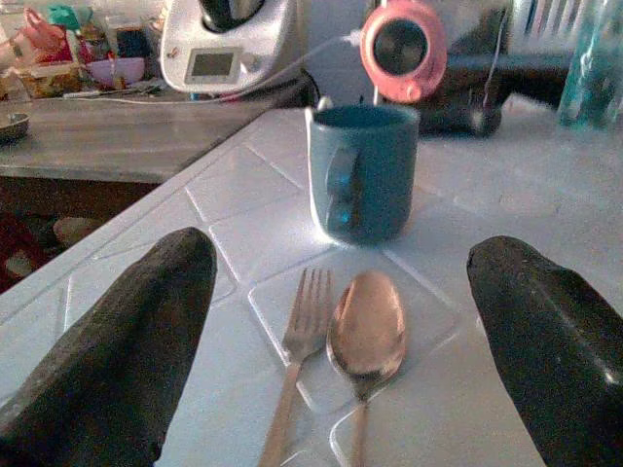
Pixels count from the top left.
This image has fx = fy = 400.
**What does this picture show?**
A fork and a spoon lie side by side on a white tiled surface in front of a blue-green mug, with dark gripper fingers at both sides and blurry household items in the background.

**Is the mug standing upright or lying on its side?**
Standing upright

**Is the distance from the camera to the spoon at pixel [366, 335] smaller than the distance from the camera to pixel [51, 121]?**
Yes

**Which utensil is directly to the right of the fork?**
The spoon

